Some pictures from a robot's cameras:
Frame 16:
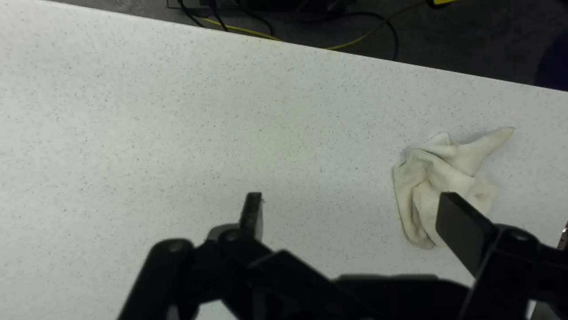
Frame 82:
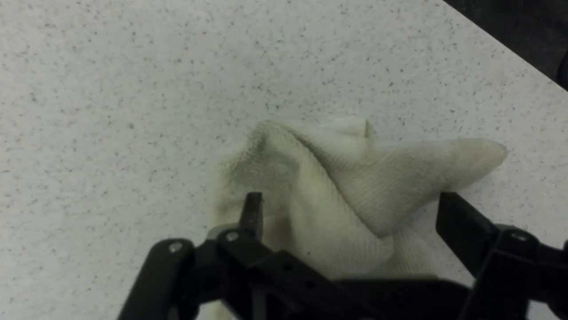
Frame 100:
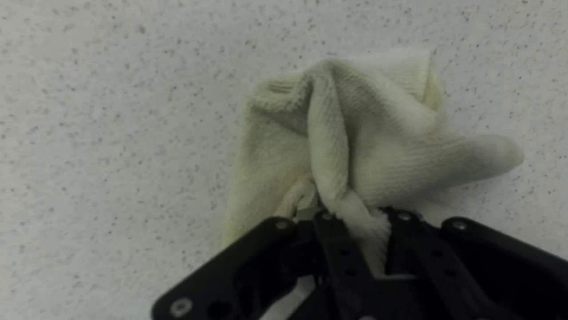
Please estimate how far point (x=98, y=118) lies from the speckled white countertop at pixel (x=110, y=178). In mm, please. Looks like 31 mm.
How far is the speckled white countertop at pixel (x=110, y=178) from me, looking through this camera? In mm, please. Its depth is about 165 mm.
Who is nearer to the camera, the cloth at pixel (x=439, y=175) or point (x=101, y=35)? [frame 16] Point (x=101, y=35) is closer.
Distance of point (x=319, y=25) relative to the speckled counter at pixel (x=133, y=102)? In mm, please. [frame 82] Looks like 109 mm.
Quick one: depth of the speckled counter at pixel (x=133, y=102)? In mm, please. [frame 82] 177 mm, roughly.
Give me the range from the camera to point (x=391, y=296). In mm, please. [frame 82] Roughly 88 mm from the viewpoint.
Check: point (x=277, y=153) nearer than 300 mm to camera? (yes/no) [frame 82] Yes
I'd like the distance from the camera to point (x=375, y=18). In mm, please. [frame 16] 1239 mm.
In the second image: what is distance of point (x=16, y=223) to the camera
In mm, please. Maybe 185 mm.
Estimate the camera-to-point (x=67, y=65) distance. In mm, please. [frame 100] 147 mm or so.
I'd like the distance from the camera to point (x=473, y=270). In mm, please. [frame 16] Looks like 129 mm.
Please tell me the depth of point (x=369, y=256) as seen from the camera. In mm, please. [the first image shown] The camera is 491 mm from point (x=369, y=256).
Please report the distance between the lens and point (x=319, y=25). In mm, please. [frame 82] About 178 mm.
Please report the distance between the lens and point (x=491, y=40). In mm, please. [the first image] About 1283 mm from the camera.
